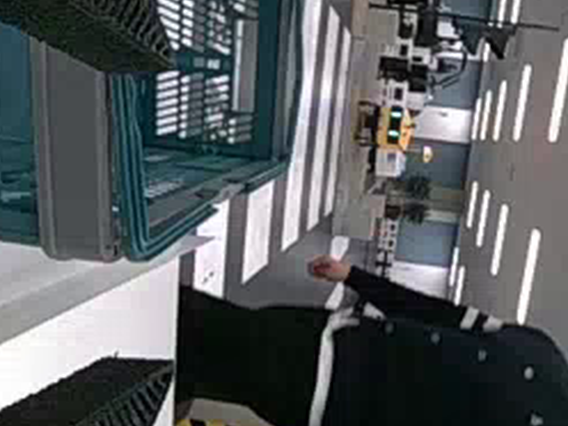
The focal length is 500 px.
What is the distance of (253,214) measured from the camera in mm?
3361

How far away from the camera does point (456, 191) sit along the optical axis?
951.0cm

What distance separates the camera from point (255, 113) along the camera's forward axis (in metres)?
0.516

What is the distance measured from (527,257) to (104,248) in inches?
268.03

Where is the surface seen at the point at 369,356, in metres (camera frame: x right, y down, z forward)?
(0.183, 0.304, 1.037)

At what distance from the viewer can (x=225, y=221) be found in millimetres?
2923

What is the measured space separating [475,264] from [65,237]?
917.2cm

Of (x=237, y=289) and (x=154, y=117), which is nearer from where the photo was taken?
(x=154, y=117)

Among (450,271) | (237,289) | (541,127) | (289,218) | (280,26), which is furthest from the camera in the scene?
(450,271)

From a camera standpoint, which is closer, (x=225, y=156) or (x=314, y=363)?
(x=225, y=156)

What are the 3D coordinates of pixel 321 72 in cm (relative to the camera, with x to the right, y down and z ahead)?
(37.4, -135.2, 476.6)

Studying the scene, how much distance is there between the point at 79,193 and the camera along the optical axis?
24.0 cm

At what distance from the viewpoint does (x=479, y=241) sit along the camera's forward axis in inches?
340.74

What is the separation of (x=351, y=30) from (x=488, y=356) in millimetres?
5663

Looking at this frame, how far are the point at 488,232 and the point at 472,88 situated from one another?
2950 millimetres

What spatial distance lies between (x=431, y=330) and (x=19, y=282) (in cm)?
85.8

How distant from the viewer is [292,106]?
518mm

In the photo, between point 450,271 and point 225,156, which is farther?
point 450,271

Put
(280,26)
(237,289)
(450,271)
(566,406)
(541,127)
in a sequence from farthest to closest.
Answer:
(450,271)
(541,127)
(237,289)
(566,406)
(280,26)

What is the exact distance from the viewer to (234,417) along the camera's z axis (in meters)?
2.632

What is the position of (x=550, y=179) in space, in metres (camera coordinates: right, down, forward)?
(3.277, -0.412, 5.697)

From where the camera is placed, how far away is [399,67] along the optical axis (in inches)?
340.12
